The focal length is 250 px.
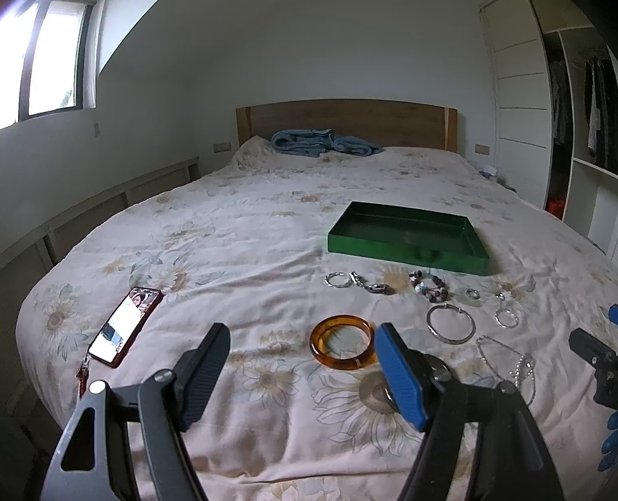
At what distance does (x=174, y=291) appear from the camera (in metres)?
0.36

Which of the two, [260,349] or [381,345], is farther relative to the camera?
[260,349]

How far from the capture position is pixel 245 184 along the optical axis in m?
1.07

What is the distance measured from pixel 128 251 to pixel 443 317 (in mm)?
650

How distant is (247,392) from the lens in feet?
0.71

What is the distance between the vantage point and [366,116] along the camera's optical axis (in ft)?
5.69

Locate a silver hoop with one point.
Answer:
(451, 323)

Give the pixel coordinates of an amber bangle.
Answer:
(343, 347)

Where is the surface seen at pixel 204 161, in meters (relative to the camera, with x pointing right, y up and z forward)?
(-0.972, 0.852, 2.090)

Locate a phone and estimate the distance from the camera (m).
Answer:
(124, 327), 0.291 m

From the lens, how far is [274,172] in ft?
4.34

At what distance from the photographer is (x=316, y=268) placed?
407 millimetres

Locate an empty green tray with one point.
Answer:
(481, 254)

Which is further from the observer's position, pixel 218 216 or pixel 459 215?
pixel 218 216

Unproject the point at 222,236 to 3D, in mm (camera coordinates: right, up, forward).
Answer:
(-194, 31, 538)

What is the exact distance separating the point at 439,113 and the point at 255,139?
4.969ft

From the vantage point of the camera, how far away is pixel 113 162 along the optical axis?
1086 millimetres

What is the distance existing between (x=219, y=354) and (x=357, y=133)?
2.00m

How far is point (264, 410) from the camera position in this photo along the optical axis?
19.9cm

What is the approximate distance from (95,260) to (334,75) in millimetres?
2041

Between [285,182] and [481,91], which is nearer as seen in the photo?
[285,182]
